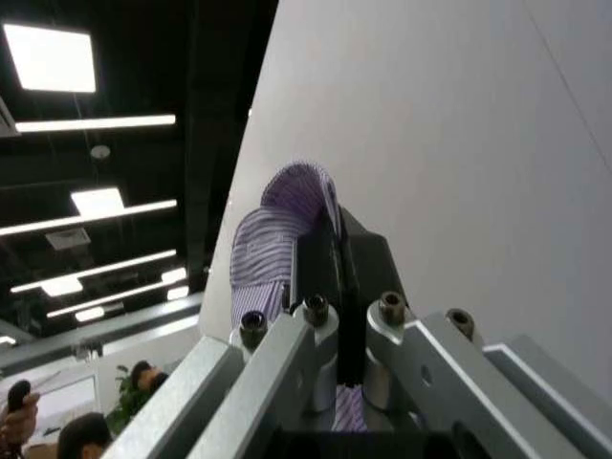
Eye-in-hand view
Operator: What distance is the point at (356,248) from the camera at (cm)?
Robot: 12.5
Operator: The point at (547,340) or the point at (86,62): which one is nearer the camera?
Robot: point at (547,340)
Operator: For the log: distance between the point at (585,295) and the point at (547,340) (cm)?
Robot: 10.3
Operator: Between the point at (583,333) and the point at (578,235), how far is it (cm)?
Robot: 13.3
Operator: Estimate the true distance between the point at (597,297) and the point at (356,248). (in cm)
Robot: 61.7
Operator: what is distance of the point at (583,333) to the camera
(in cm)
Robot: 54.1
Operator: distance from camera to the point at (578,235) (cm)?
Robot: 52.3
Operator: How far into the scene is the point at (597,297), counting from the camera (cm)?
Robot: 51.5
